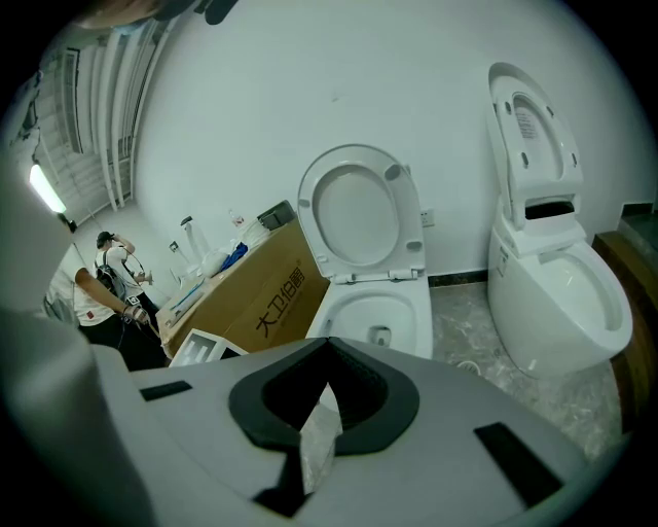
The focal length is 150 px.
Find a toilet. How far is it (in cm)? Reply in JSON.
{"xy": [357, 200], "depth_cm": 40.9}
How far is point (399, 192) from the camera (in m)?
0.341
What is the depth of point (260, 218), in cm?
79.5
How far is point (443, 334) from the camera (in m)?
0.593
